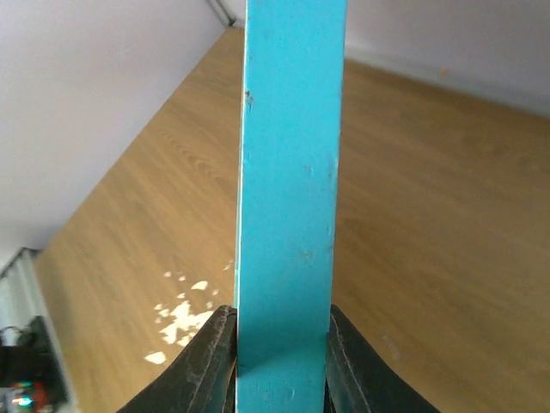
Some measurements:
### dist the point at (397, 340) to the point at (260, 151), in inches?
13.7in.

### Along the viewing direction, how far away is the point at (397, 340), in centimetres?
35.7cm.

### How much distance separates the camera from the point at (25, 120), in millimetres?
650mm.

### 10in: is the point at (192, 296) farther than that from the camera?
Yep.

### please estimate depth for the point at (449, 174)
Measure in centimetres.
40.3cm.

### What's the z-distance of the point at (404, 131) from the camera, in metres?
0.456m.

